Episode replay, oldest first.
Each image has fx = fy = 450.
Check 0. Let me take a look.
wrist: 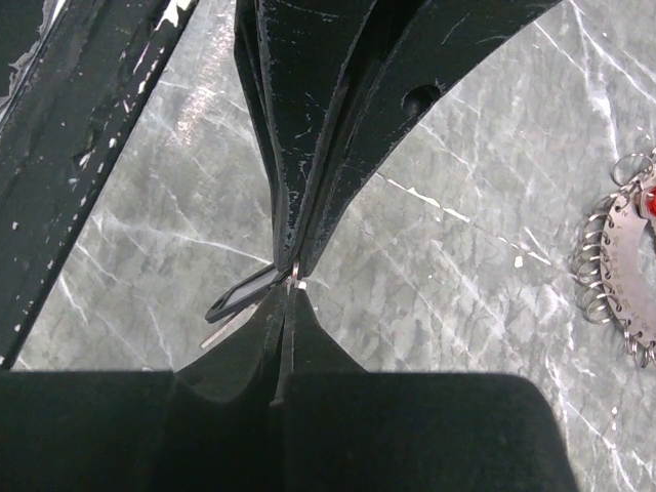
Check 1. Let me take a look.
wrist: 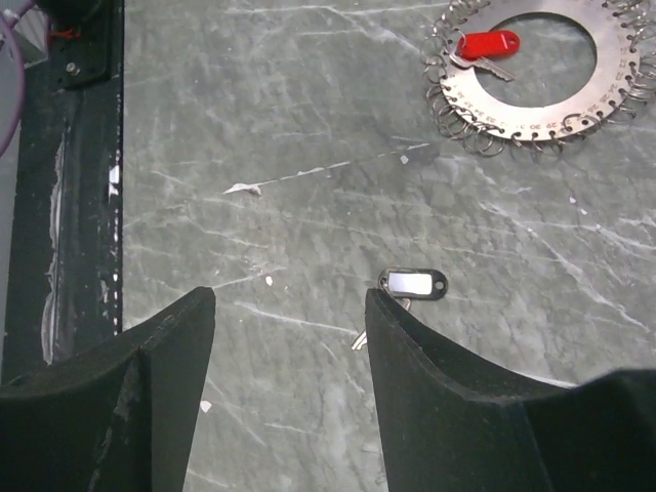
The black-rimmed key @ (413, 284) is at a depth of thirty-two centimetres.
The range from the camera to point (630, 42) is thirty-four centimetres.
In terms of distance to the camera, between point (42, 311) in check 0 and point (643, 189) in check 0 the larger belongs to point (643, 189) in check 0.
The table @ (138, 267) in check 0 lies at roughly twenty-six centimetres from the camera.
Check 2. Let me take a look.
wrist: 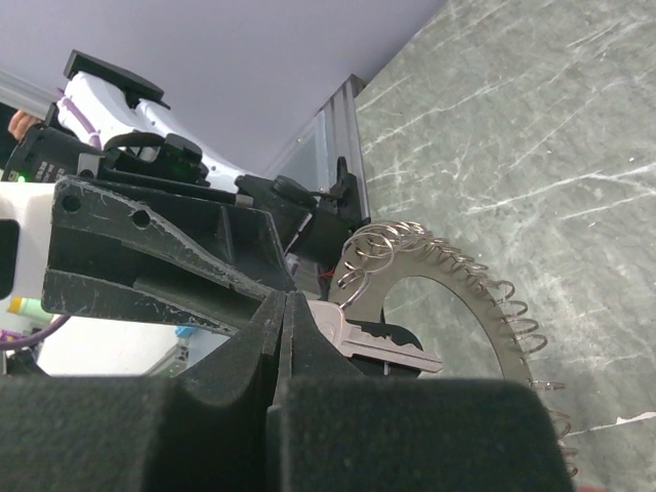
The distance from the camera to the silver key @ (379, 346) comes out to eighteen centimetres.
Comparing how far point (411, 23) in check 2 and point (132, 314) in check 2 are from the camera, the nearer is point (132, 314) in check 2.
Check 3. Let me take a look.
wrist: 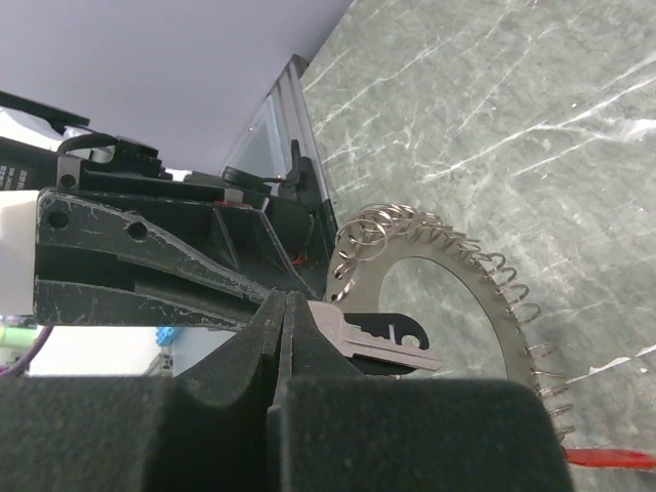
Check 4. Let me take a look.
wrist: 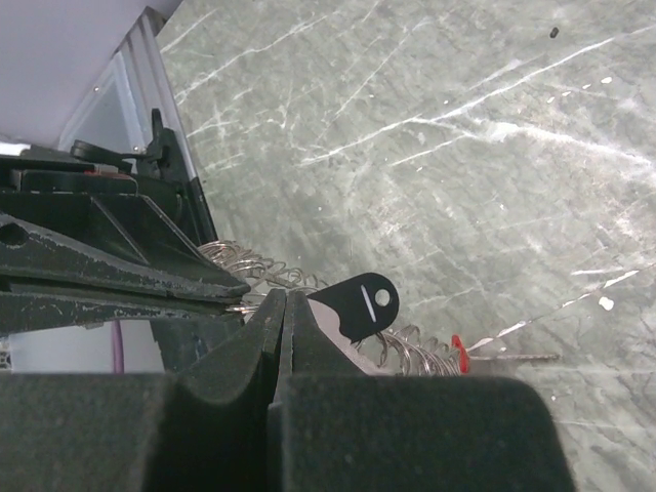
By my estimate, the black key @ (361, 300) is eighteen centimetres from the camera.
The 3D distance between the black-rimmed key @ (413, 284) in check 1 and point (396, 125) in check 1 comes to thirteen centimetres.
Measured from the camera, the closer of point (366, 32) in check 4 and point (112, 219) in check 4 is point (112, 219) in check 4.
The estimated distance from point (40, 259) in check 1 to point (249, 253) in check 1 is twenty-one centimetres.
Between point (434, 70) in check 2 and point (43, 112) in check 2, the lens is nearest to point (434, 70) in check 2.
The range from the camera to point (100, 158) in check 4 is thirty-seven centimetres.
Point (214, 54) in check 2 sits sixty-five centimetres from the camera.
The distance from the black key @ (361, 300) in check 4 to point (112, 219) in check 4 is eleven centimetres.
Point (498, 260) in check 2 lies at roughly thirty-seven centimetres from the camera.
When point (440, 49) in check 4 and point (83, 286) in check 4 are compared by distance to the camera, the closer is point (83, 286) in check 4.
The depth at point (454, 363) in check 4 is twenty-nine centimetres.
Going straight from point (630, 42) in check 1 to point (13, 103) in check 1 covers fifty-eight centimetres.
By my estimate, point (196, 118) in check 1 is forty-one centimetres from the camera.
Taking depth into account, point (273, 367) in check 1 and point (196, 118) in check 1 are twenty-four centimetres apart.
